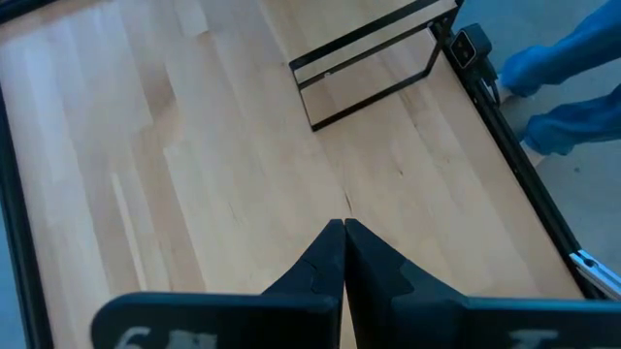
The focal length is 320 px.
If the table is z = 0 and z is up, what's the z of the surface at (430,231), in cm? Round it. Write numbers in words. zero centimetres
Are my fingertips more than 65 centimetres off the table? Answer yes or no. no
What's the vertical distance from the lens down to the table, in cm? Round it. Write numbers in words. forty-six centimetres
